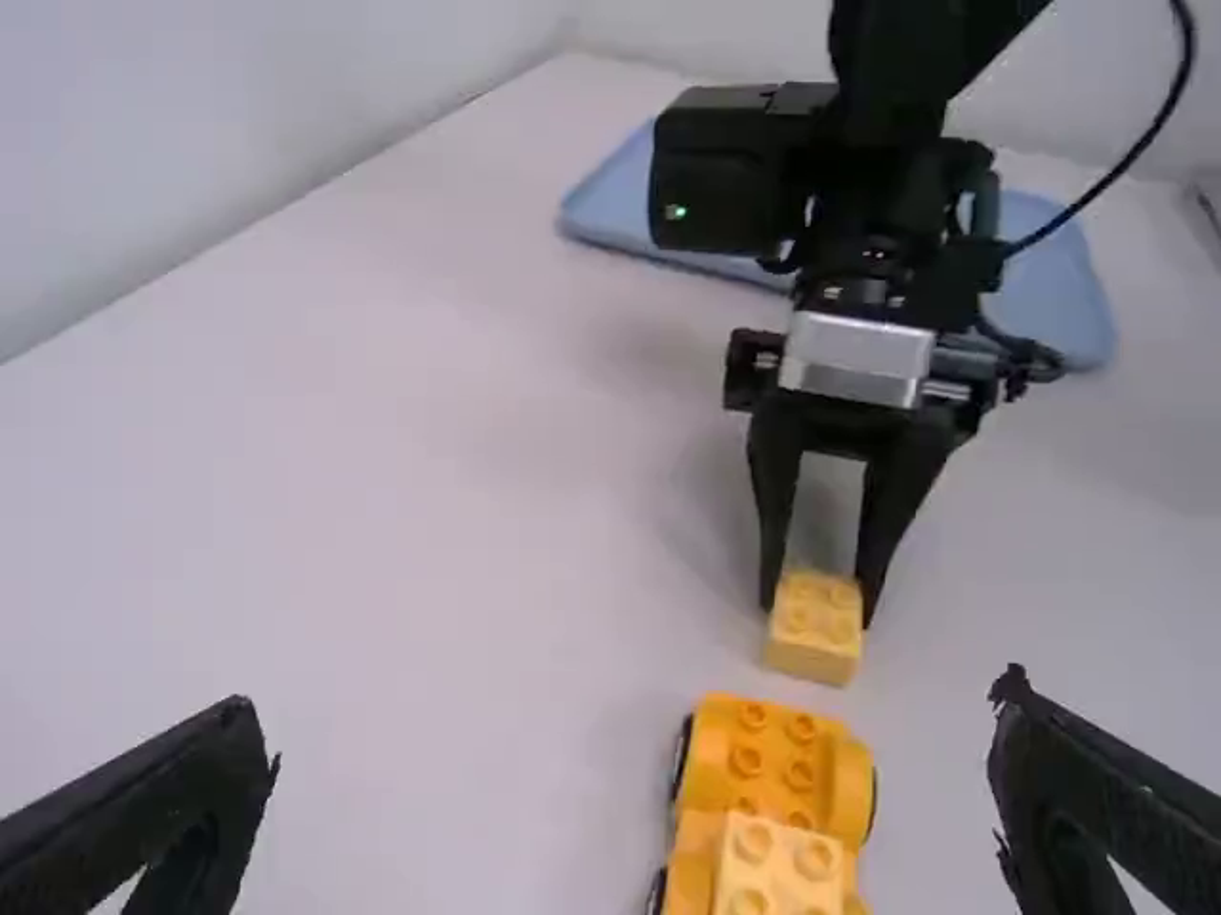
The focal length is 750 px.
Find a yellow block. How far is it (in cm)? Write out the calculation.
Pixel: (815, 630)
Endpoints: (807, 677), (828, 575)
Apparent span = sqrt((828 - 807)**2 + (677 - 575)**2) = 104 px
Actual span ~ 4.1 cm
Distance from the camera = focal length * actual span / apparent span = 750 * 4.1 / 104 = 29.6 cm
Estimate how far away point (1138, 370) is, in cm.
47.8
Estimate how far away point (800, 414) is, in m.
0.28
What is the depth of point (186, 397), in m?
0.36
